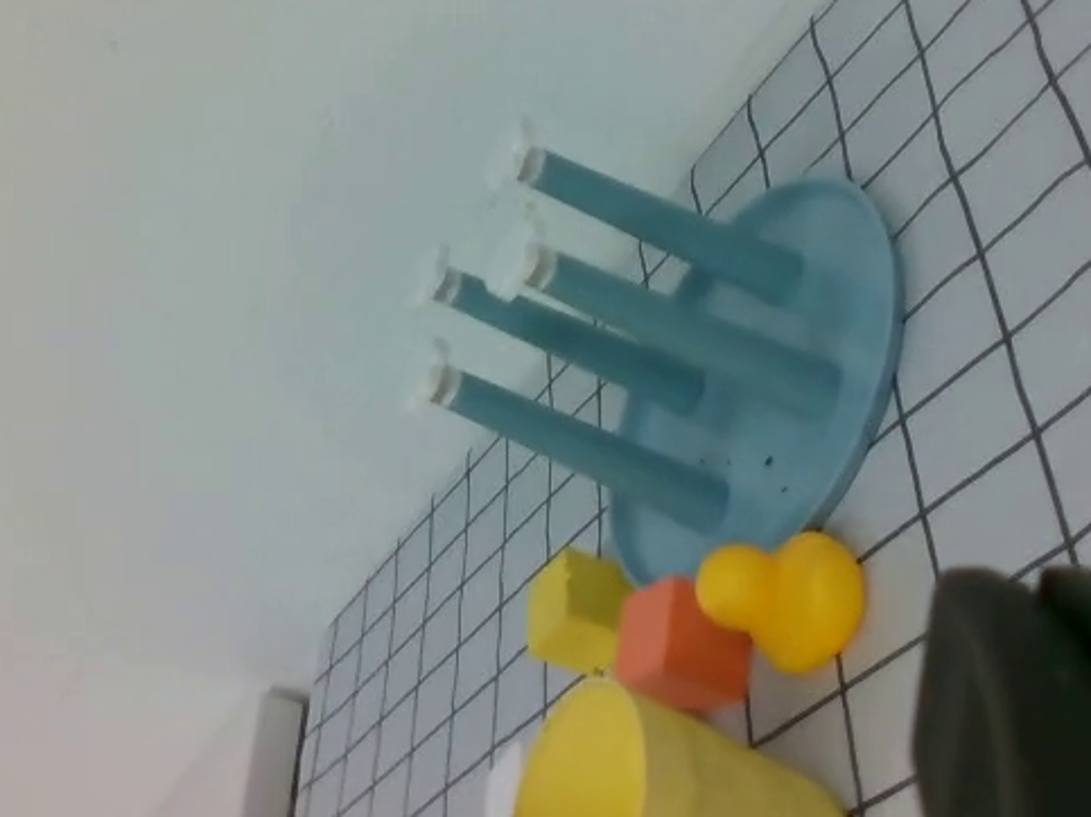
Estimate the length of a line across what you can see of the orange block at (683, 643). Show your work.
True size ≈ 4.0 cm
Opposite edges: (620, 637), (750, 651)
Apparent size = sqrt((750 - 620)^2 + (651 - 637)^2) = 131 px
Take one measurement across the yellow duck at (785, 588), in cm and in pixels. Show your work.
True size ≈ 3.5 cm
Opposite edges: (752, 635), (825, 535)
Apparent size = sqrt((825 - 752)^2 + (635 - 535)^2) = 124 px
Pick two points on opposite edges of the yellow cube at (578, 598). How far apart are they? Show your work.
True size ≈ 3.9 cm
Opposite edges: (560, 664), (590, 555)
Apparent size = sqrt((590 - 560)^2 + (664 - 555)^2) = 113 px
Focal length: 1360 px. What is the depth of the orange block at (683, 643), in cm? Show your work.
Distance from the camera = focal length * true size / apparent size = 1360 * 4.0 / 131 = 41.5 cm
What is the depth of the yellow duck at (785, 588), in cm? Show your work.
Distance from the camera = focal length * true size / apparent size = 1360 * 3.5 / 124 = 38.4 cm
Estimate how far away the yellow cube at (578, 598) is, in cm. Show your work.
Distance from the camera = focal length * true size / apparent size = 1360 * 3.9 / 113 = 46.9 cm
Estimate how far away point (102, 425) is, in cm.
65.8
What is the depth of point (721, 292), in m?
0.500
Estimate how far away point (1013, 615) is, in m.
0.103
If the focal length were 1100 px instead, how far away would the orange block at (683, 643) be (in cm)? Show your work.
Distance from the camera = focal length * true size / apparent size = 1100 * 4.0 / 131 = 33.6 cm
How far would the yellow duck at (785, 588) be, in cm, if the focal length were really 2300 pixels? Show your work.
Distance from the camera = focal length * true size / apparent size = 2300 * 3.5 / 124 = 64.9 cm
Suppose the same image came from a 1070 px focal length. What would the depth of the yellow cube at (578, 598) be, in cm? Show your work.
Distance from the camera = focal length * true size / apparent size = 1070 * 3.9 / 113 = 36.9 cm
